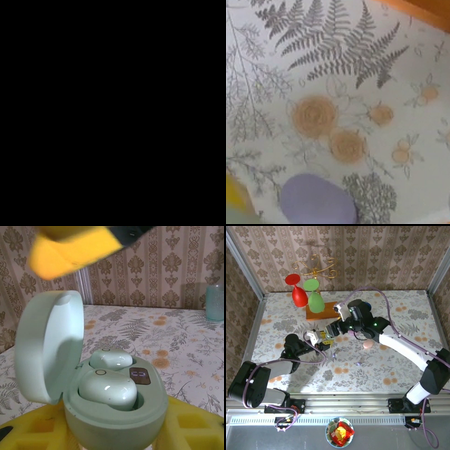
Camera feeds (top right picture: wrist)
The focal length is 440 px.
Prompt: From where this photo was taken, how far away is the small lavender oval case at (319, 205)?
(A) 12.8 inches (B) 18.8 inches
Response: (A)

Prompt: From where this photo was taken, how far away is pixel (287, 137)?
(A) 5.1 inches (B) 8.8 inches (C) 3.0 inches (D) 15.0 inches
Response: (D)

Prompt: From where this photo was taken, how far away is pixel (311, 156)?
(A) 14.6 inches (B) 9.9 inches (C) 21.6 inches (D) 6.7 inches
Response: (A)

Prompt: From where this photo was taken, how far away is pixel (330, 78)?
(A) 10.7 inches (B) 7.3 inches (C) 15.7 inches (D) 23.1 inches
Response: (C)

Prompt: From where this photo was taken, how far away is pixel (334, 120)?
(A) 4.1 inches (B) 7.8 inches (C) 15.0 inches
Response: (C)

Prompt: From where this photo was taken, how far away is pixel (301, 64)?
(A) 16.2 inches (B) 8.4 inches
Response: (A)

